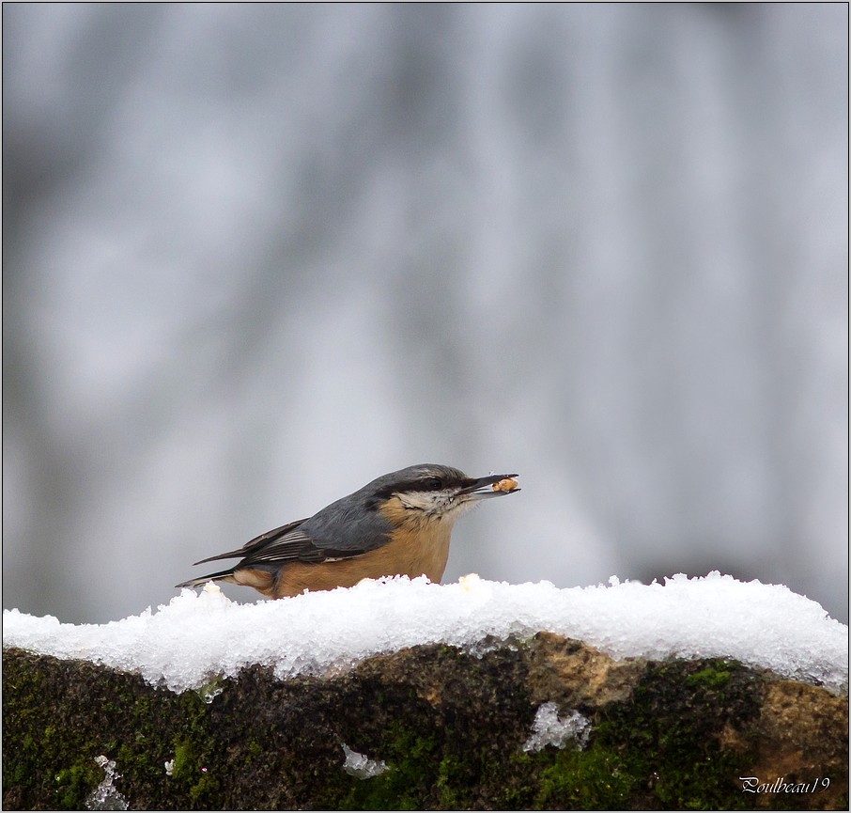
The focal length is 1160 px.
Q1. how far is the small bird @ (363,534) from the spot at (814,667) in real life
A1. 187 millimetres

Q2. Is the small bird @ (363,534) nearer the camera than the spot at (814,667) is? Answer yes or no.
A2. no

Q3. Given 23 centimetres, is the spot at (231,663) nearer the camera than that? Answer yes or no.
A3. no

